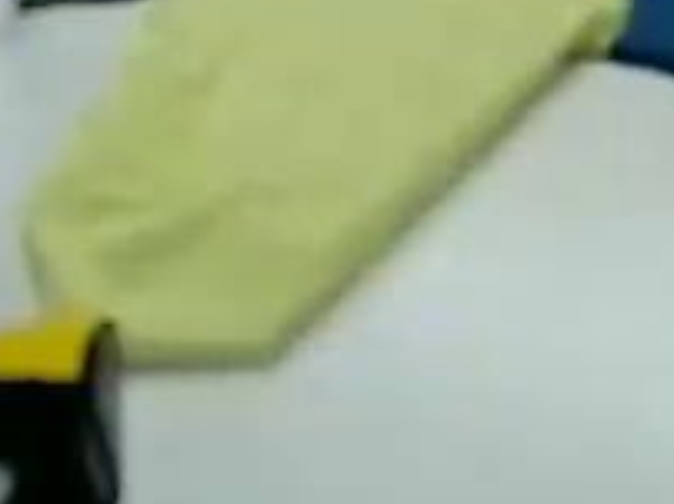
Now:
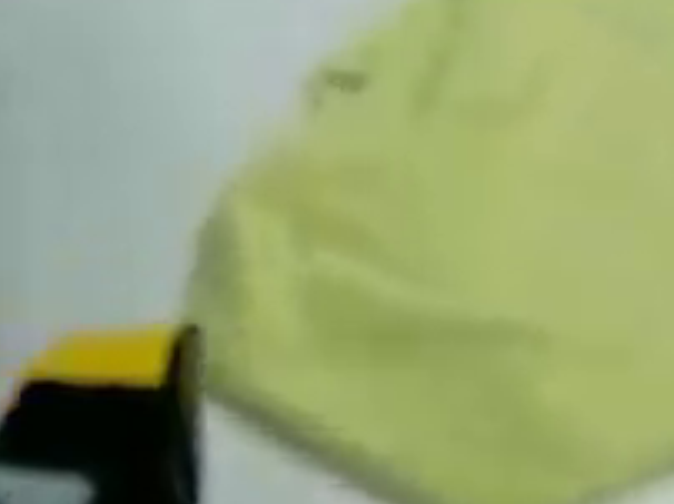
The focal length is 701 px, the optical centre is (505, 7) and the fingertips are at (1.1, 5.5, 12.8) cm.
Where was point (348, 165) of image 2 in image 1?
[106, 165]
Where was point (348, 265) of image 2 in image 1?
[121, 224]
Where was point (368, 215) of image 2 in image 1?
[126, 188]
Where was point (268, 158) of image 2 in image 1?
[50, 190]
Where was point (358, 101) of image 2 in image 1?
[106, 125]
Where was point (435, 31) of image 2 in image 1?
[149, 53]
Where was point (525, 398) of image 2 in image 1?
[261, 241]
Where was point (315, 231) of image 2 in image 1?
[95, 214]
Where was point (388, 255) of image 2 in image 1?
[146, 204]
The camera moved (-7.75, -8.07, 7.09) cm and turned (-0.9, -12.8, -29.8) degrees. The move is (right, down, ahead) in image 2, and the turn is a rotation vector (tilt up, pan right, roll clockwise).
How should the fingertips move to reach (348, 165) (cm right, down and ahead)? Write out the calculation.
In image 1: (106, 165)
Lens distortion: too large to triangulate
Depth by eye ≈ 25.6 cm
Right of the camera ≈ -5.9 cm
Down from the camera ≈ 6.0 cm
Offset = (right, down, depth) - fingertips = (-5.9, 6.0, 25.6) - (1.1, 5.5, 12.8) = (-7.0, 0.5, 12.8) cm
Between the fingers? no
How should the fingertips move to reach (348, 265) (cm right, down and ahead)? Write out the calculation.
In image 1: (121, 224)
Lens distortion: too large to triangulate
Depth by eye ≈ 22.6 cm
Right of the camera ≈ -5.4 cm
Down from the camera ≈ 8.9 cm
Offset = (right, down, depth) - fingertips = (-5.4, 8.9, 22.6) - (1.1, 5.5, 12.8) = (-6.5, 3.4, 9.8) cm
Between the fingers? no
